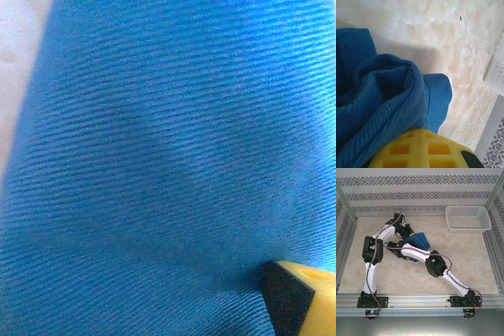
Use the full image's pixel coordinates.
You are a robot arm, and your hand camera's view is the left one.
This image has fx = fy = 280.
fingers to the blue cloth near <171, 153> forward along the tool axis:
0.8 centimetres.
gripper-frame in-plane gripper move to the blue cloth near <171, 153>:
Right 1.2 centimetres / up 4.1 centimetres.
